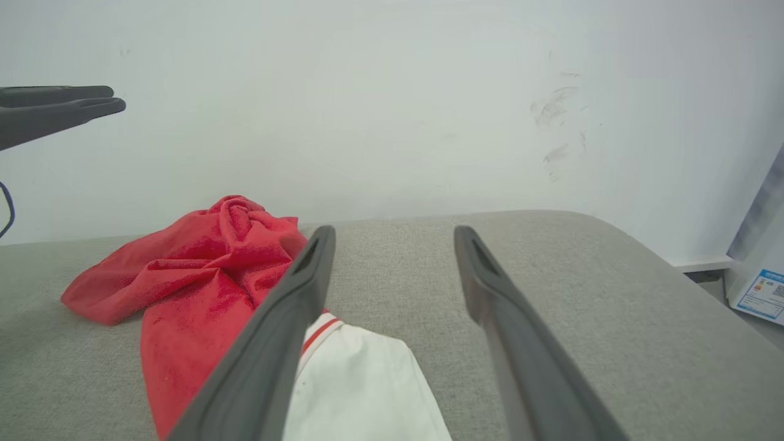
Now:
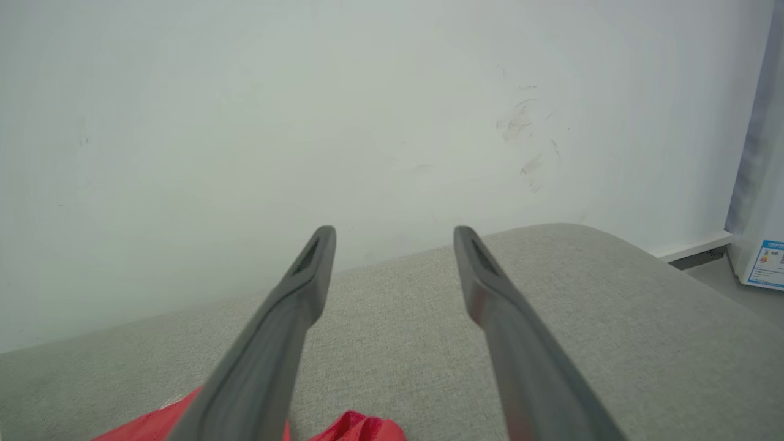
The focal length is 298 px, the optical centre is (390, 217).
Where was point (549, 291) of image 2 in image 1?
[555, 264]
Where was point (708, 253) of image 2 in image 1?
[704, 274]
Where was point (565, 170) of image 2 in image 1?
[587, 165]
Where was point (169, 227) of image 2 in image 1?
[195, 152]
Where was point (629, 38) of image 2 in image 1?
[680, 44]
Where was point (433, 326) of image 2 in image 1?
[444, 276]
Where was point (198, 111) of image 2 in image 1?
[241, 40]
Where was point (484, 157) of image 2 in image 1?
[512, 137]
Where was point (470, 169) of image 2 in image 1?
[495, 147]
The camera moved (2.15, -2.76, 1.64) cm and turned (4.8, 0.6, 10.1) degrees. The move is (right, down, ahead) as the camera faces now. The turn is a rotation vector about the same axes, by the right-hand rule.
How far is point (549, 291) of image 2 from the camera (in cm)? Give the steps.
Same point in image 1: (555, 264)
Lens distortion: small
Corrected for the turn = (555, 264) rotated by (-4.8, -0.6, -10.1) degrees = (561, 260)
Parallax in y = 260 - 291 = -31 px
Pixels from centre = 260 - 217 = 43 px
Depth = (focal length * move down - pixels from centre * move ahead) / parallax = (298 * (-2.76) - 43 * 1.64) / (-31) = (-822.48 - 70.52) / (-31) = -893 / (-31) = 28.8 cm
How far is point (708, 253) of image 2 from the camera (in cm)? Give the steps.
Same point in image 1: (704, 274)
Lens distortion: too large to triangulate
Estimated depth: about 72.2 cm
